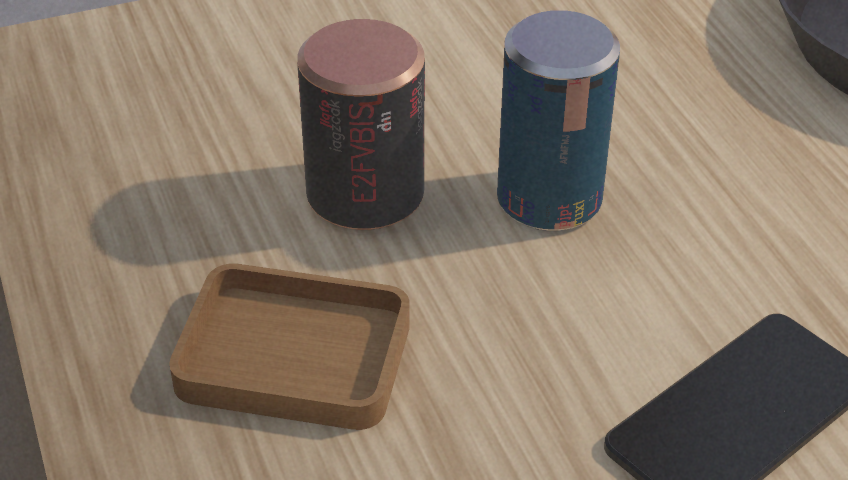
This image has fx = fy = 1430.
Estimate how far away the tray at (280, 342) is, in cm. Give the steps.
Actual span ~ 12.1 cm
Opposite edges: (184, 328), (399, 361)
Apparent span = sqrt((399 - 184)**2 + (361 - 328)**2) = 218 px
Depth = focal length * actual span / apparent span = 1430 * 12.1 / 218 = 79.4 cm
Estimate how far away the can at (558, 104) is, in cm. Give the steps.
Actual span ~ 13.3 cm
Opposite edges: (552, 230), (564, 11)
Apparent span = sqrt((564 - 552)**2 + (230 - 11)**2) = 219 px
Depth = focal length * actual span / apparent span = 1430 * 13.3 / 219 = 86.8 cm
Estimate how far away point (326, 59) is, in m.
0.82
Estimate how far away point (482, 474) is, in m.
0.74
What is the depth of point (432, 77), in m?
0.99
